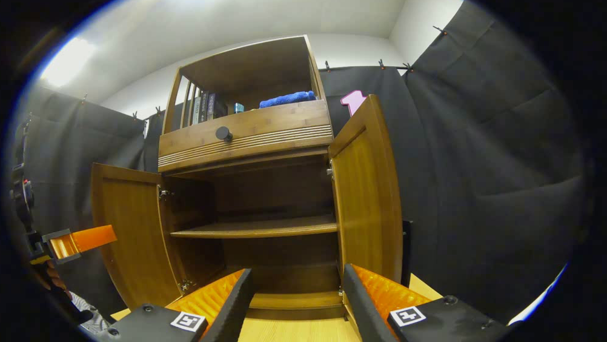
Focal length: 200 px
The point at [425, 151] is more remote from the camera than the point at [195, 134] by 17.0 in.
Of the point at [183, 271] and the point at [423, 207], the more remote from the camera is the point at [423, 207].
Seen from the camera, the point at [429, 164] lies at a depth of 37.1 in.
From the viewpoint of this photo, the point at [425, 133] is 38.7 in away.
